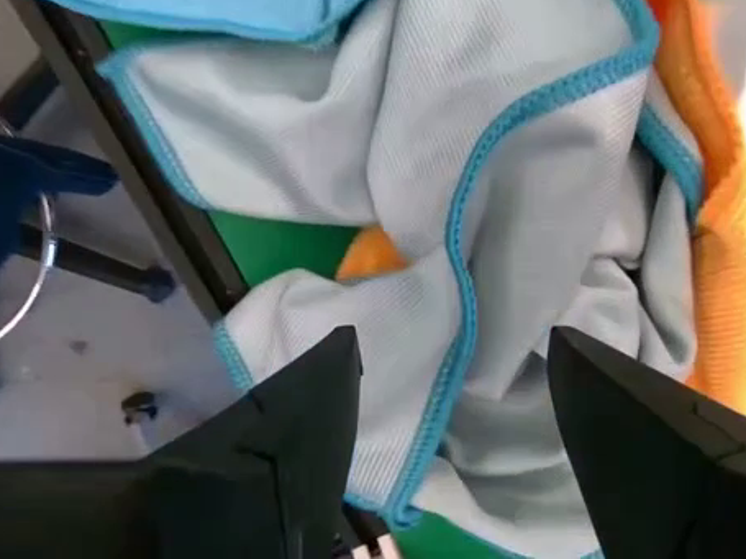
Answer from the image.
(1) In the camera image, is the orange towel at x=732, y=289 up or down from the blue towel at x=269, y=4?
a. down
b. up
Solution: a.
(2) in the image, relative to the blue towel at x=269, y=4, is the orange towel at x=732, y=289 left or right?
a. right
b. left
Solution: a.
